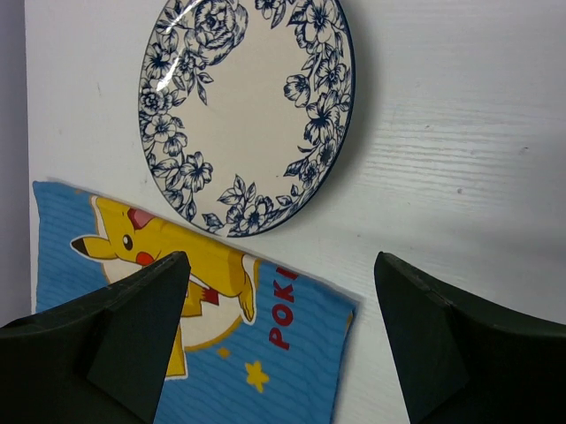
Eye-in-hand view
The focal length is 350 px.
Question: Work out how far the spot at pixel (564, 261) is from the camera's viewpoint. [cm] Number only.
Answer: 18.1

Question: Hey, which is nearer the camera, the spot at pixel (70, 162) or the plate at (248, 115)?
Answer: plate at (248, 115)

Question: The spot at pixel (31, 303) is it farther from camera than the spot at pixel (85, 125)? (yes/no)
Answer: yes

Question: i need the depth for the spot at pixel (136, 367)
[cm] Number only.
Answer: 9.8

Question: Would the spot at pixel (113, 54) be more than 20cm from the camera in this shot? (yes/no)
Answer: yes

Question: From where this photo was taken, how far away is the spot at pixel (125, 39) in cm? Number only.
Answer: 36.6

